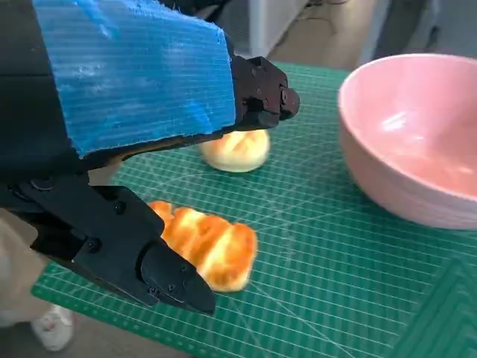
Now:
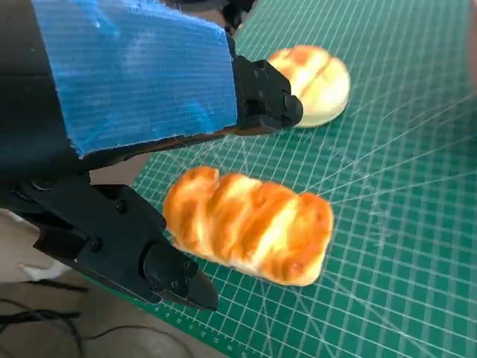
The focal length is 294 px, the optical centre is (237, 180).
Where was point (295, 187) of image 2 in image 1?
[229, 219]
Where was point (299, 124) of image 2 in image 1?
[232, 171]
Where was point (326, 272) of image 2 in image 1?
[251, 281]
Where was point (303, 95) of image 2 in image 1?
[238, 148]
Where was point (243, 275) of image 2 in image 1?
hidden
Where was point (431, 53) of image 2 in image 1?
[322, 125]
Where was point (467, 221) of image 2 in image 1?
[340, 243]
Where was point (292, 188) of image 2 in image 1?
[227, 219]
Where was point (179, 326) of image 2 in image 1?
[136, 331]
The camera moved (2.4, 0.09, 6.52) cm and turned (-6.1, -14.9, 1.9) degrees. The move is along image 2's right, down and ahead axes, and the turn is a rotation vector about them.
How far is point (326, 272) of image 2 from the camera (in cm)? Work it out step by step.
Same point in image 1: (251, 281)
Lens distortion: small
With the camera's turn undone = (251, 281) rotated by (6.1, 14.9, -1.9) degrees = (332, 249)
Shift in y = 249 - 272 = -23 px
Pixels from centre = 249 - 180 = 69 px
Depth = (focal length * move down - pixels from centre * move ahead) / shift = (294 * 0.09 - 69 * 6.52) / (-23) = (26.46 - 449.88) / (-23) = -423.42 / (-23) = 18.4 cm
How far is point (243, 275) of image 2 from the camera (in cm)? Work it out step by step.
Same point in image 1: hidden, so can't triangulate
Estimated depth ≈ 19.6 cm
